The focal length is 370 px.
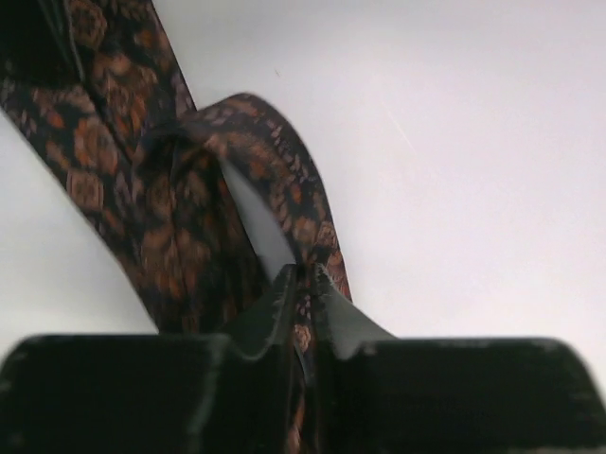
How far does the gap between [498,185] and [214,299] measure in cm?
14.4

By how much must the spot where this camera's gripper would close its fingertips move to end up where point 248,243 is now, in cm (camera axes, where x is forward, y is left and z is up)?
(3.3, 2.8, 1.0)

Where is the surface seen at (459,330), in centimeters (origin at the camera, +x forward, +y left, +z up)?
(19.4, -7.9, -5.4)

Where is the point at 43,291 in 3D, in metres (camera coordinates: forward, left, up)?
(0.195, 0.143, -0.035)

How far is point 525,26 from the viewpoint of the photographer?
0.153 m

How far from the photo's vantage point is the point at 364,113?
0.542ft

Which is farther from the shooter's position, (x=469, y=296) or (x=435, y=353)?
(x=469, y=296)

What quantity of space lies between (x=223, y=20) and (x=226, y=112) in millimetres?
39

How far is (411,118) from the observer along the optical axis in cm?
16.5

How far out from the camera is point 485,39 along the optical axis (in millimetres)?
155

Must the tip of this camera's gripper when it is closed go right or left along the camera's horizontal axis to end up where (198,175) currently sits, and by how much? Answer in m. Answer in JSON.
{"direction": "left", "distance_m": 0.049}

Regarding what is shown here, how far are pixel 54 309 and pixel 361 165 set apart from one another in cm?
18.1

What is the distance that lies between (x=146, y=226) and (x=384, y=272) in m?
0.118

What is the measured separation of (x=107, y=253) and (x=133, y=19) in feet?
0.363

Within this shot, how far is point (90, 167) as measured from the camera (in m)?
0.169

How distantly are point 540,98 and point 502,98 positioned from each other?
1.6 cm

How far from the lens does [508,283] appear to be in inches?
7.29

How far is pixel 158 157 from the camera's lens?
0.167 meters

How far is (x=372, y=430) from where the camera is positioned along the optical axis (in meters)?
0.030

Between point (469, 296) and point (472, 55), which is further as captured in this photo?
point (469, 296)

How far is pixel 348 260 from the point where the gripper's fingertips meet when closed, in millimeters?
42

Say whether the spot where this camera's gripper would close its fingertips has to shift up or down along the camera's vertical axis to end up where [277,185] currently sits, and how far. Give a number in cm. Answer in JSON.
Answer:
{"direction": "up", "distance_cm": 3.5}

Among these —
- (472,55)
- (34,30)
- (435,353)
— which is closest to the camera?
(435,353)

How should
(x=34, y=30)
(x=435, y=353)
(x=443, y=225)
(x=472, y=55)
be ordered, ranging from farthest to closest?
(x=443, y=225) → (x=472, y=55) → (x=34, y=30) → (x=435, y=353)

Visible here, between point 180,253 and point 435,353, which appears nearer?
point 435,353

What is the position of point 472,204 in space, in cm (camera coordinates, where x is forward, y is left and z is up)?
(17.5, -7.8, 1.1)

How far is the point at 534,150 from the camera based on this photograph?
0.167 m
